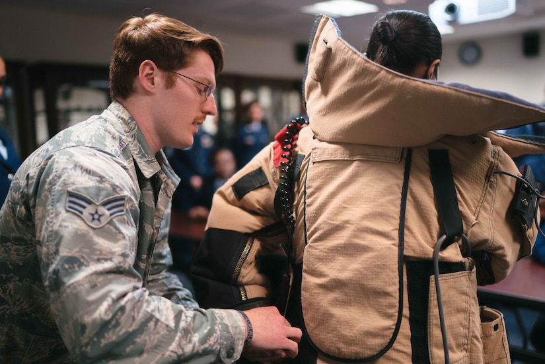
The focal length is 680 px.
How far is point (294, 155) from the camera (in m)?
1.392
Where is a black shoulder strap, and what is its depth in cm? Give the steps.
Pixel: (445, 194)
Opposite edges: (436, 149), (453, 240)
Span in the image = sqrt((453 - 436)^2 + (240 - 149)^2) = 93 px
True span ≈ 16.6 cm
Depth = focal length * true span / span in the image = 680 * 16.6 / 93 = 121.4 cm
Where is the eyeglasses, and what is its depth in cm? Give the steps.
Pixel: (205, 90)
Opposite edges: (169, 71), (215, 94)
Span in the image = sqrt((215 - 169)^2 + (94 - 71)^2) = 51 px
True span ≈ 10.6 cm
Depth = focal length * true span / span in the image = 680 * 10.6 / 51 = 141.3 cm
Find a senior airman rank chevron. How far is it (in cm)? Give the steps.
Pixel: (95, 208)
Opposite edges: (66, 205), (124, 211)
Span in the image = sqrt((124 - 66)^2 + (211 - 205)^2) = 58 px
True span ≈ 9.7 cm
Depth = focal length * true span / span in the image = 680 * 9.7 / 58 = 113.7 cm
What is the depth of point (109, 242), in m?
1.126
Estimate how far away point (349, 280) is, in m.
1.217
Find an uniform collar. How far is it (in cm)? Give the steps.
Pixel: (141, 145)
Opposite edges: (110, 104), (174, 187)
Span in the image = sqrt((174 - 110)^2 + (187 - 104)^2) = 105 px
True span ≈ 20.6 cm
Depth = focal length * true span / span in the image = 680 * 20.6 / 105 = 133.4 cm
